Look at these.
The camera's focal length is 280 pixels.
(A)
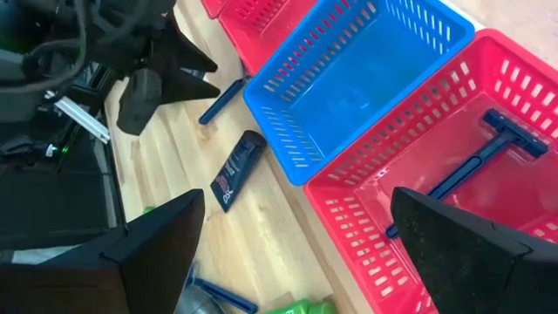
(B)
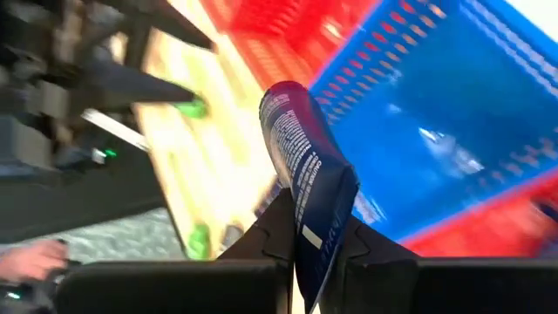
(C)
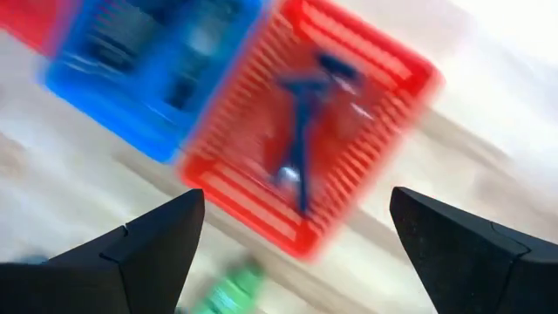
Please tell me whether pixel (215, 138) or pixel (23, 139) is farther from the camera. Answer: Ranking pixel (215, 138) and pixel (23, 139) by depth, the farther comes out as pixel (23, 139).
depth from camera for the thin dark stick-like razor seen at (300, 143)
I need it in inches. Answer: From the lens, the thin dark stick-like razor seen at (300, 143) is about 9.4 in away.
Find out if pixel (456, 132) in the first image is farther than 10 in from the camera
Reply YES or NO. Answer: NO
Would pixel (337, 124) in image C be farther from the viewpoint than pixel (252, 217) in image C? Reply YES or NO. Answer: YES
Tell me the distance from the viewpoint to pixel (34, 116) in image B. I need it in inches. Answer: Measured from the camera, pixel (34, 116) in image B is 6.9 in away.
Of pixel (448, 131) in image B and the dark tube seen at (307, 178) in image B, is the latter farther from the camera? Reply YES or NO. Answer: NO
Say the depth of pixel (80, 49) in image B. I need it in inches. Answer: The range from the camera to pixel (80, 49) in image B is 6.7 in.
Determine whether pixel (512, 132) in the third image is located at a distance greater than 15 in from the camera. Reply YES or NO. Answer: NO
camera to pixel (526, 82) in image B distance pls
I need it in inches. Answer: From where the picture was taken, pixel (526, 82) in image B is about 6.0 in away.
